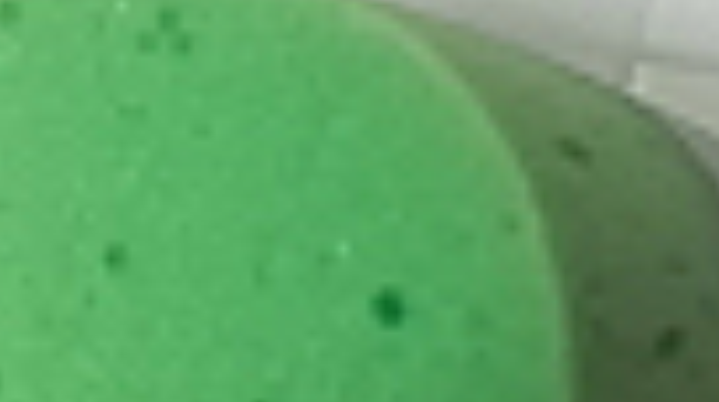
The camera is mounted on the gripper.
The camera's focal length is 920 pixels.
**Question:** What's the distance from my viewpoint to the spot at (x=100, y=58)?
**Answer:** 9.6 centimetres.

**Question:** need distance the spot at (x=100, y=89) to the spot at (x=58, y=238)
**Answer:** 1.7 centimetres.

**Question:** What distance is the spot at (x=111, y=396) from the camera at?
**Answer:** 9.3 centimetres.

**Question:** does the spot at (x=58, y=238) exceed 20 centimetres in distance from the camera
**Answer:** No.

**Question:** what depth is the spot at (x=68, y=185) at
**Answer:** 9.7 centimetres.

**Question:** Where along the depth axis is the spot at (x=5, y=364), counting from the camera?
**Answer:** 10.1 centimetres.

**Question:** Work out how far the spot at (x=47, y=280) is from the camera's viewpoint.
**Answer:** 9.8 centimetres.

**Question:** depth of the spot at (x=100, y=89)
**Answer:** 9.6 centimetres.

